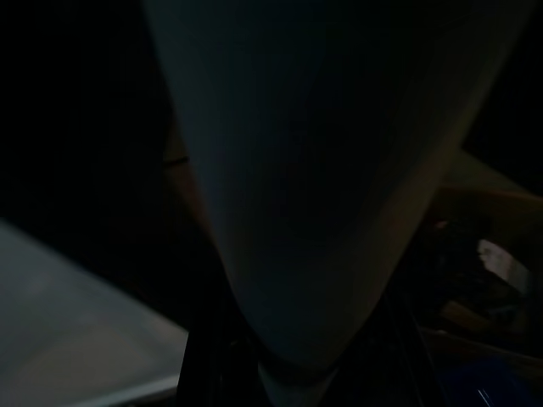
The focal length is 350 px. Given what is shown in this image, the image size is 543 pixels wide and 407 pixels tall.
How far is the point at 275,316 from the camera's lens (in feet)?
0.210

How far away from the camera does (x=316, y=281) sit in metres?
0.061

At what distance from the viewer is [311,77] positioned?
39 mm

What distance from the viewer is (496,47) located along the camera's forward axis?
4.1cm

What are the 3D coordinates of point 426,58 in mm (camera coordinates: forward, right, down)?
(39, 17, -16)

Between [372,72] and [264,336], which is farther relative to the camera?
[264,336]

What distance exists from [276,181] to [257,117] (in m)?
0.012

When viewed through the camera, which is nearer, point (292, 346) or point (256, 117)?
point (256, 117)

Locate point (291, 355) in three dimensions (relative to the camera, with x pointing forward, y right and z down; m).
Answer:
(0.069, 0.003, 0.031)

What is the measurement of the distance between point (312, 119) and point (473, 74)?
2.1cm

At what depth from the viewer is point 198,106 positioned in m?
0.042

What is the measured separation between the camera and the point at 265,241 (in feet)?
0.192

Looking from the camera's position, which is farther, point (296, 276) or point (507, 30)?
point (296, 276)

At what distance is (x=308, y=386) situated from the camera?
7.7 centimetres

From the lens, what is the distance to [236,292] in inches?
2.64

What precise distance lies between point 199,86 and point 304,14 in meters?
0.014

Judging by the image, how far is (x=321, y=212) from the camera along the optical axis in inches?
2.04

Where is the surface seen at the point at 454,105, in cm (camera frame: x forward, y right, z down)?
(4.5, 2.4, -1.3)

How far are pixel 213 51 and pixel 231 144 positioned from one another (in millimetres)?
12
